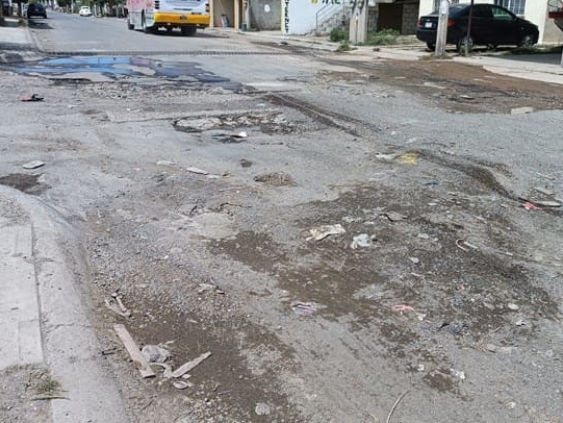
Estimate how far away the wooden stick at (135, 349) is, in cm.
316.8
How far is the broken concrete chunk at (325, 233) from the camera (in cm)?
485.5
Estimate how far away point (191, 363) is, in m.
3.088
